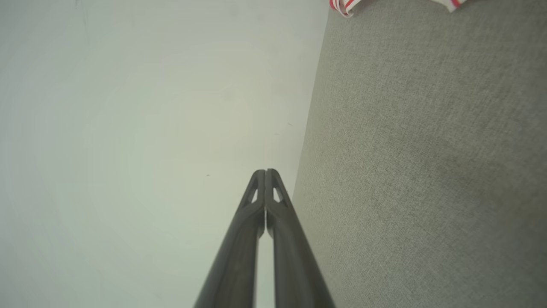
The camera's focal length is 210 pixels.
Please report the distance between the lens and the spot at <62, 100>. 41.6 cm
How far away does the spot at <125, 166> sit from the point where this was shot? 47.4 cm
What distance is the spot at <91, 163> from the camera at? 46.5 cm
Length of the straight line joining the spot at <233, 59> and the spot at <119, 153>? 32.6 cm
